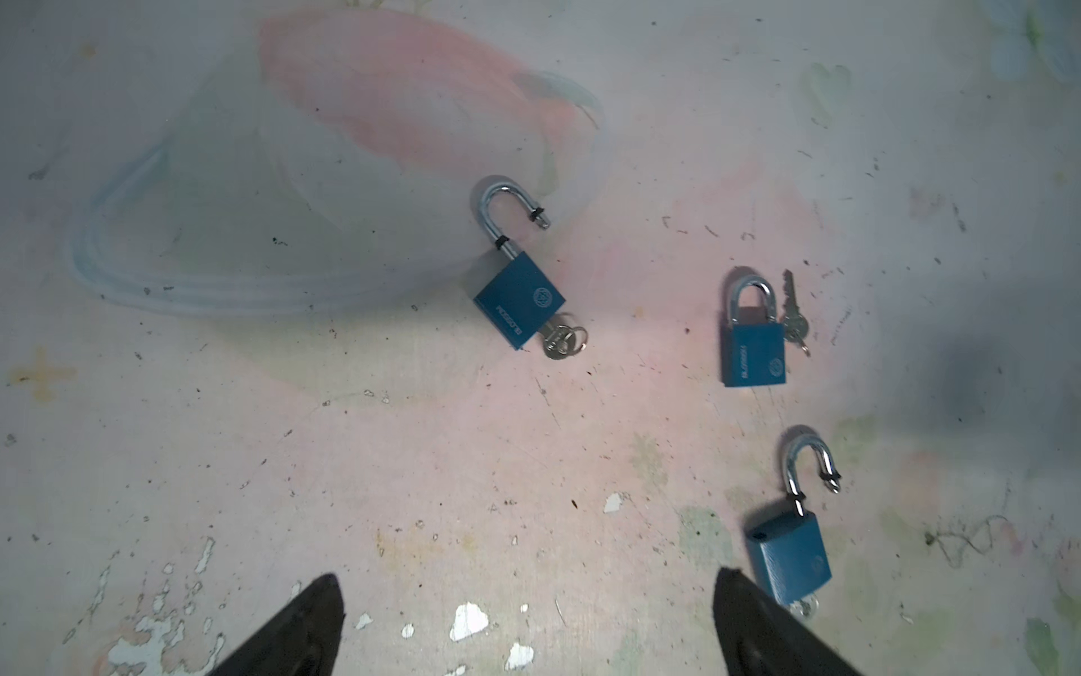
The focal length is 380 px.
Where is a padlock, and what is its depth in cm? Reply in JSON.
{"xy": [752, 360], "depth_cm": 22.4}
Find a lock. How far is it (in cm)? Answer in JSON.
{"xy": [519, 299], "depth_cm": 20.0}
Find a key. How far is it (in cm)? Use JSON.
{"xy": [797, 327], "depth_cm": 24.3}
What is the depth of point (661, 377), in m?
0.228
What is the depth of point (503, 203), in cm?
21.2
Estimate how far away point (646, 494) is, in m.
0.226
